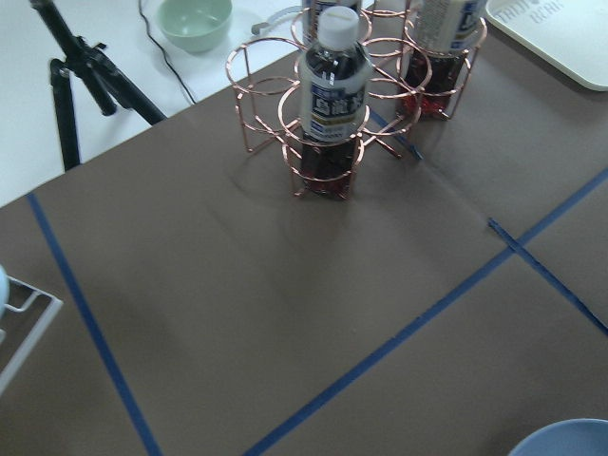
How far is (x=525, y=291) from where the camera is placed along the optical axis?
0.45 metres

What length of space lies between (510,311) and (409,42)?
0.31 m

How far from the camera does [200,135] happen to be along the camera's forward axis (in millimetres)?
566

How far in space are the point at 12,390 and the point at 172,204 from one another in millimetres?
246

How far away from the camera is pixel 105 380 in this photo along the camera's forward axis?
17.05 inches

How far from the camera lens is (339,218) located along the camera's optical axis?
0.50 meters

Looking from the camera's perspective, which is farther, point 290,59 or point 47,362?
point 290,59

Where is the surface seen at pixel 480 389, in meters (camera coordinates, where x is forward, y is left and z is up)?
(0.408, -0.162, -0.147)

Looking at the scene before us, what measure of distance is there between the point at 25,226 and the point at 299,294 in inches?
13.30

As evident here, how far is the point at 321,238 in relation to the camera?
0.49 m

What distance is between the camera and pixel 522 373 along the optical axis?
412 millimetres

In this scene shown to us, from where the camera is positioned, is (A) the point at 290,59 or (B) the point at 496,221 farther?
(A) the point at 290,59

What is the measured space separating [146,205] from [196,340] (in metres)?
0.18

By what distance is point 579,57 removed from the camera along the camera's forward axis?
58.3 cm

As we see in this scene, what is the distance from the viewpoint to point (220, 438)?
403 mm

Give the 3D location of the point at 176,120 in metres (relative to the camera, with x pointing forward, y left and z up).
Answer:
(0.580, 0.168, 0.145)

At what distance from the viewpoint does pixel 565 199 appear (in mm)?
492

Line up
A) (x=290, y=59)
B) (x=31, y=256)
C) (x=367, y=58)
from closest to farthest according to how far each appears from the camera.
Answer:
(x=367, y=58), (x=31, y=256), (x=290, y=59)

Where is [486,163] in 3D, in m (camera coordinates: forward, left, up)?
(0.519, -0.214, 0.078)

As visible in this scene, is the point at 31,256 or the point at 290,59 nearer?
the point at 31,256

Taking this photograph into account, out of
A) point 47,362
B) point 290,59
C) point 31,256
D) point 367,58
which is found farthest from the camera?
point 290,59

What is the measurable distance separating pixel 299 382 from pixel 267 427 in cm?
4.9

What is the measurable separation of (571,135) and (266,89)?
1.256 feet
